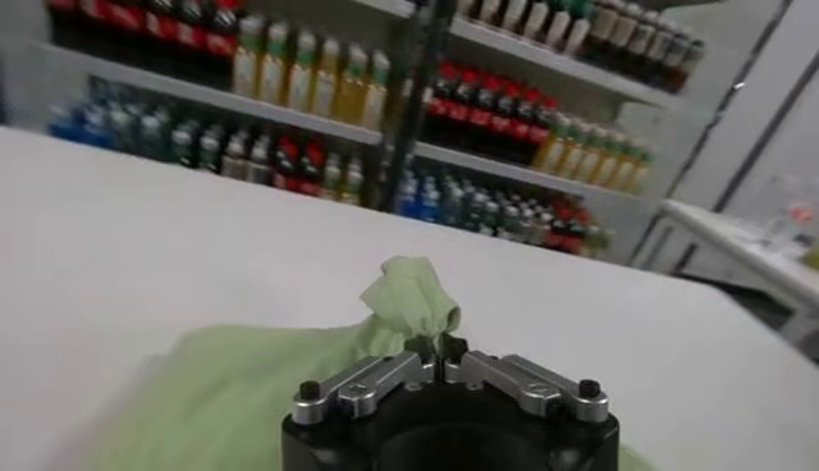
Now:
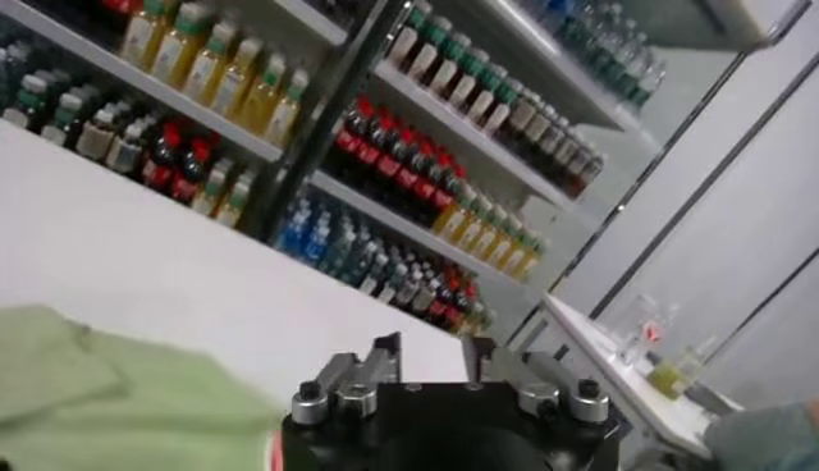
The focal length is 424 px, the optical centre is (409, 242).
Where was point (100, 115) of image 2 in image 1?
[230, 147]
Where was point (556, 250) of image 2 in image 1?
[666, 152]
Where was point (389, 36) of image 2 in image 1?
out of view
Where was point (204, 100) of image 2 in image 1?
[306, 108]
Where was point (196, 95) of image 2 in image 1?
[299, 105]
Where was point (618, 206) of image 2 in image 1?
[734, 85]
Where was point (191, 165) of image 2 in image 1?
[308, 168]
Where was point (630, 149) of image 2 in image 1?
[736, 16]
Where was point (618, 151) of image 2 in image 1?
[722, 25]
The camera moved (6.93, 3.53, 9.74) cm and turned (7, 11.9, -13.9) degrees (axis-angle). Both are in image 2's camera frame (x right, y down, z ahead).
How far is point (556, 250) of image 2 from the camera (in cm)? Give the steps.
In image 1: (666, 152)
Lens distortion: small
Without the rotation = (666, 152) rotated by (-7, -11.9, 13.9) degrees = (563, 258)
Shift in y = 258 - 250 = 8 px, too small to triangulate
Estimated depth: about 155.4 cm
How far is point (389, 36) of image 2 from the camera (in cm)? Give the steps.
In image 1: out of view, so can't triangulate
Estimated depth: about 103.4 cm
